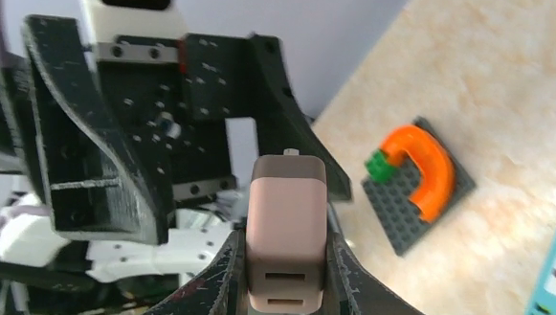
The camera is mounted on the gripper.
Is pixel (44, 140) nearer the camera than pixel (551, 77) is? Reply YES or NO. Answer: YES
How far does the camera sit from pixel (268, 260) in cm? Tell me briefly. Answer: Around 12 centimetres.
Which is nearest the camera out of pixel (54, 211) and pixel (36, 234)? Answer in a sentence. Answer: Pixel (54, 211) sits closer.
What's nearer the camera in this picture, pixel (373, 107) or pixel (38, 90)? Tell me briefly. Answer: Going with pixel (38, 90).
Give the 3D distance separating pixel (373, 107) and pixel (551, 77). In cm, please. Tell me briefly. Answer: roughly 26 centimetres
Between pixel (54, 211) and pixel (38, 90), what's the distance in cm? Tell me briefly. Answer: Roughly 5 centimetres in a straight line.
